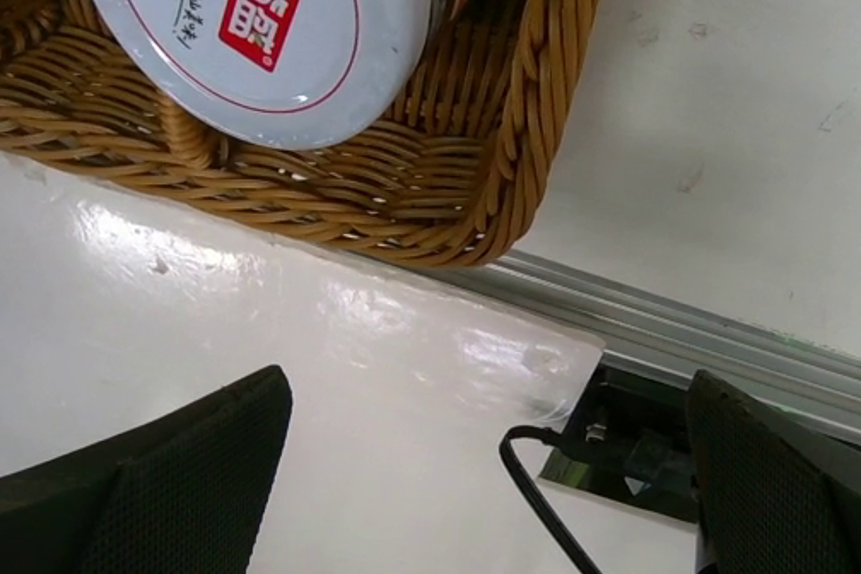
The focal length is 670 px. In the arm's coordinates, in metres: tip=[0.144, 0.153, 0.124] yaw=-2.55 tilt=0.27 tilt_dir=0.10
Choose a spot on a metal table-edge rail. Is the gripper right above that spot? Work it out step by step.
Metal table-edge rail: pixel (788, 357)
Spot straight below the gripper: (578, 129)
Offset right in the image ≈ 0.097 m
Offset up in the image ≈ -0.096 m
Image right, in the arm's axes = (cos(yaw), sin(yaw)) = (cos(-2.55), sin(-2.55)) = (-0.830, -0.558)
Image up, in the arm's axes = (-sin(yaw), cos(yaw)) = (0.558, -0.830)
Move = offset right × image right + offset up × image up = 0.097 × (-0.830, -0.558) + (-0.096) × (0.558, -0.830) = (-0.134, 0.026) m
New position = tip + move = (0.144, 0.153) + (-0.134, 0.026) = (0.010, 0.179) m
Distance to move = √((-0.134)² + 0.026²) = 0.136 m
Lined up (within 0.02 m)? 0.136 ≥ 0.02, so no
